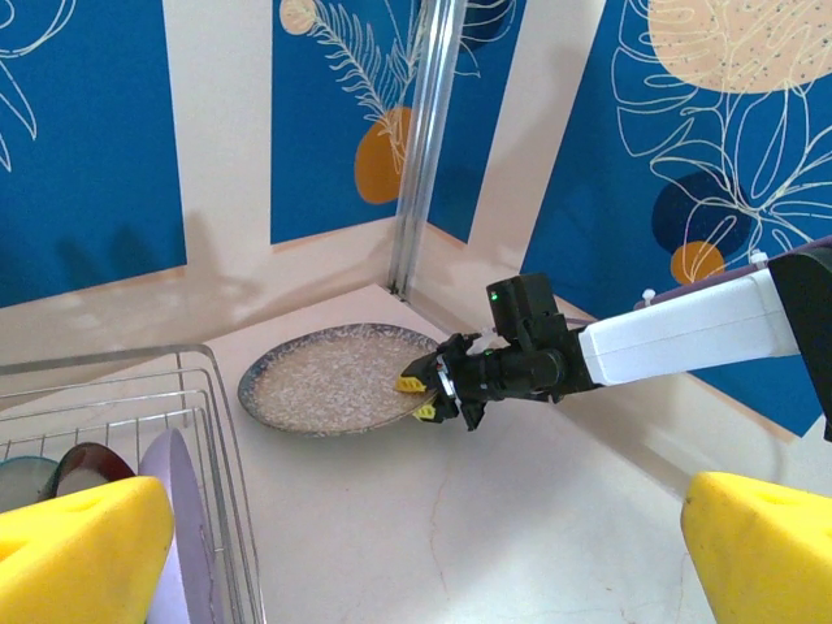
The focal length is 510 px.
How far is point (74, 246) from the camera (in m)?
0.568
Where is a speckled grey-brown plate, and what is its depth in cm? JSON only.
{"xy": [328, 382], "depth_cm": 67.4}
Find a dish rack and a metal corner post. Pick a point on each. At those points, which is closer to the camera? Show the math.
Dish rack: at (163, 389), depth ≈ 64.9 cm
Metal corner post: at (437, 25), depth ≈ 74.7 cm
Compare the depths: 64.9 < 74.7
Answer: dish rack
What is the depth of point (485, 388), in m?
0.558
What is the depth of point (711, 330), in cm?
35.3
